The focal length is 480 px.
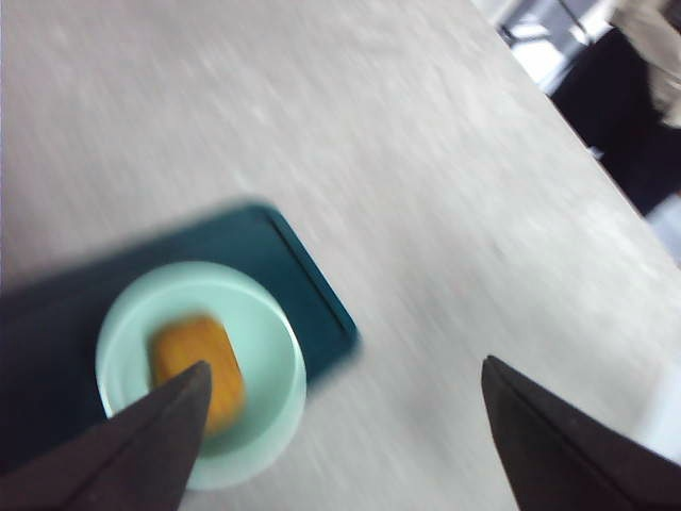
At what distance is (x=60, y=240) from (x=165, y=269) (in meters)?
0.072

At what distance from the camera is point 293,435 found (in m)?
0.359

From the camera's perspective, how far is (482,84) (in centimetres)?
73.6

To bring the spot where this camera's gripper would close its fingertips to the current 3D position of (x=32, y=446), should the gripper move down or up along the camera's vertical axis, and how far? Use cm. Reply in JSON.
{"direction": "down", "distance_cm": 8.0}

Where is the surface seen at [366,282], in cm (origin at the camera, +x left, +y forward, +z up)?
(-1.7, 45.6, -2.5)

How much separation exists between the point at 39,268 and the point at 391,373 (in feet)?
0.917

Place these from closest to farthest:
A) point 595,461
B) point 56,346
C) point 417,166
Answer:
point 595,461 → point 56,346 → point 417,166

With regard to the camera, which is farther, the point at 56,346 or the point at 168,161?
the point at 168,161

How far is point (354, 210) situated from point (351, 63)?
0.218 metres

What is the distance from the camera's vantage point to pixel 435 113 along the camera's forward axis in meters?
0.640

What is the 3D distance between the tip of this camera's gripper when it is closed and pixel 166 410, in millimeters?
46

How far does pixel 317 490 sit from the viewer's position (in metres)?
0.350

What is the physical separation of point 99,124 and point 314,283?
8.60 inches

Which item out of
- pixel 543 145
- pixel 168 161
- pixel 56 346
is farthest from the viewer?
pixel 543 145

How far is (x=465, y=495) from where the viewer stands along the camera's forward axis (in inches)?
15.94

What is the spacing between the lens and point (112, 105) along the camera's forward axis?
40.7cm

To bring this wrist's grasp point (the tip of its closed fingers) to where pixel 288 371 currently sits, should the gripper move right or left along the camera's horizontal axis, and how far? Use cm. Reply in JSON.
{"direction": "left", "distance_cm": 4.2}

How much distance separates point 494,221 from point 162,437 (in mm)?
550

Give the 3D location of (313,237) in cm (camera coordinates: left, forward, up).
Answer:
(3.3, 44.9, 1.7)

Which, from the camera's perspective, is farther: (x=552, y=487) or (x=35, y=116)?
(x=35, y=116)

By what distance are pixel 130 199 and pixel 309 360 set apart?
0.189 metres

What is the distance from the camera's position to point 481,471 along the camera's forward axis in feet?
1.390

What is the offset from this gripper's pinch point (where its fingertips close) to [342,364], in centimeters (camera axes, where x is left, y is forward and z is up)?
(0.6, 28.0, -6.1)

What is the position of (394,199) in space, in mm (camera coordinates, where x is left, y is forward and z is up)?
(-50, 526, 62)

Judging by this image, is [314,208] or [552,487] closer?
[552,487]

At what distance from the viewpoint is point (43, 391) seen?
0.294 meters

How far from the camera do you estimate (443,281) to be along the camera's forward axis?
19.95 inches
